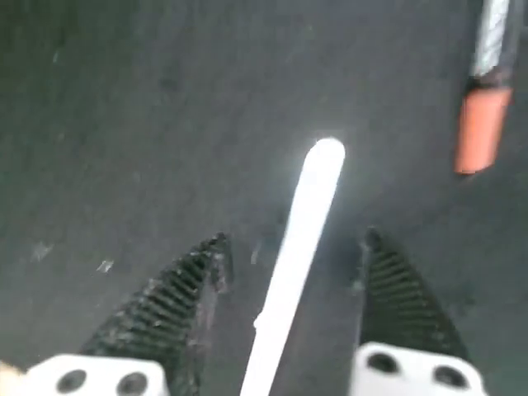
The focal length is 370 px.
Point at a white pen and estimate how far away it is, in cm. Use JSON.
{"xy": [319, 175], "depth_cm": 14.3}
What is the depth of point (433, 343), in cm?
8.5
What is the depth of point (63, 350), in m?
0.179
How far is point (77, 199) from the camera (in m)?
0.146
